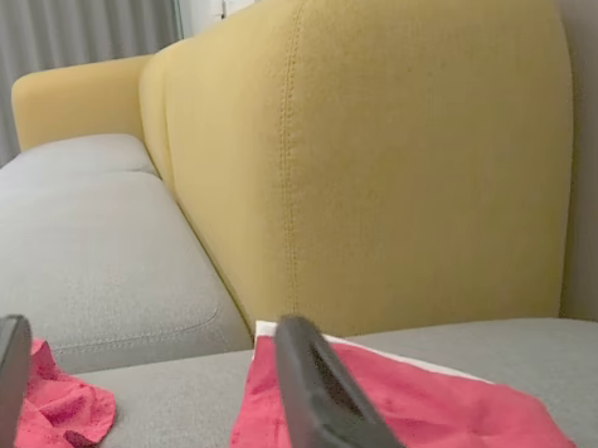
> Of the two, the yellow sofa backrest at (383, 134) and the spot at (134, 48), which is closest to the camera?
The yellow sofa backrest at (383, 134) is nearer the lens.
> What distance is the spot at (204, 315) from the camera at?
Close to 70.6 cm.
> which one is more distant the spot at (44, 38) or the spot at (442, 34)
The spot at (44, 38) is further.
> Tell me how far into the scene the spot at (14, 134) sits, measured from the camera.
343.3 cm or so.
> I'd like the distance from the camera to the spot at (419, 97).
The depth is 61.1 cm.
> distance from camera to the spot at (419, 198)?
The camera is 63.1 cm from the spot at (419, 198).
